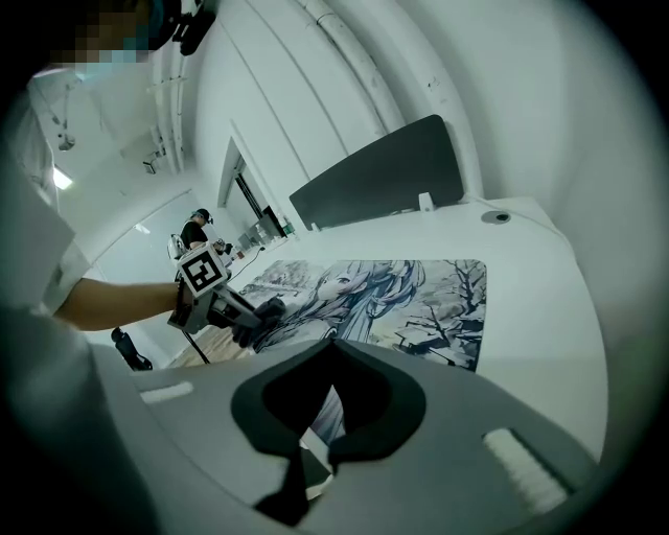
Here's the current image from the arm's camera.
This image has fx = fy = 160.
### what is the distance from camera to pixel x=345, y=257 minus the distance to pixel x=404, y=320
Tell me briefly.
Relative to pixel x=404, y=320, pixel x=345, y=257 is further back by 24.7 centimetres.

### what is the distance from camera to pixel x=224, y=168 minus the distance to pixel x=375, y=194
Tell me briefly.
Relative to pixel x=375, y=194, pixel x=224, y=168 is further back by 90.6 centimetres.

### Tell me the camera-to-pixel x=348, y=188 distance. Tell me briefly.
Seen from the camera, pixel x=348, y=188 lies at a depth of 57.8 centimetres.

